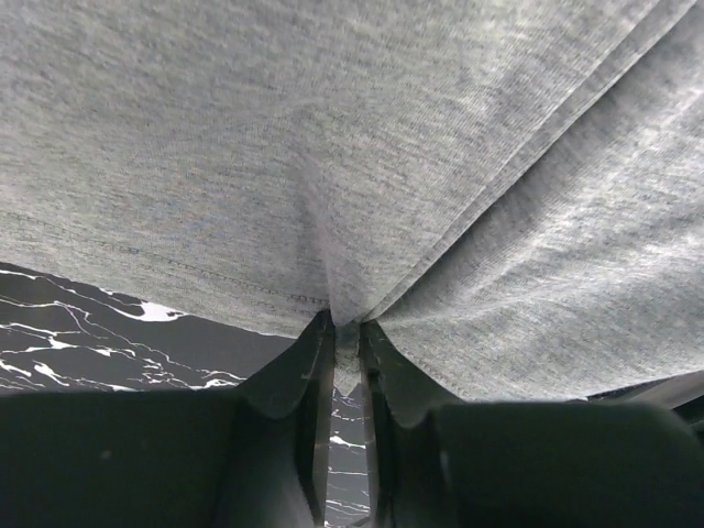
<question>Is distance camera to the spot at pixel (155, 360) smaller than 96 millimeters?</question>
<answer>No.</answer>
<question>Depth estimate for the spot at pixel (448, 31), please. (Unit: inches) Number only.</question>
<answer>3.4</answer>
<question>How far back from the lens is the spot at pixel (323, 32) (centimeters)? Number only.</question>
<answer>8.7</answer>
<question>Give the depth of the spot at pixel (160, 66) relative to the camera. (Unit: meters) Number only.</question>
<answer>0.094</answer>
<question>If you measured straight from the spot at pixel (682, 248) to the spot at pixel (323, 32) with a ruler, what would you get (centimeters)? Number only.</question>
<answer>11.0</answer>
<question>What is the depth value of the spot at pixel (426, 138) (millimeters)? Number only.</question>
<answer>103</answer>
